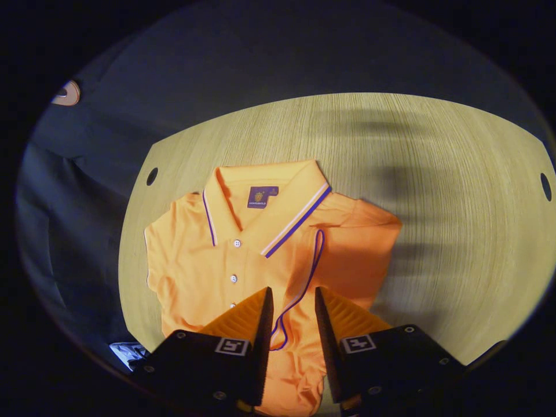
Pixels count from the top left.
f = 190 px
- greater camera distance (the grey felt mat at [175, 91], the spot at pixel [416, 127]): Not found
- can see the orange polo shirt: Yes
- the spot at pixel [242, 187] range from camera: 244 millimeters
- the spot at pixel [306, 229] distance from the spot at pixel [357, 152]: 118 millimeters
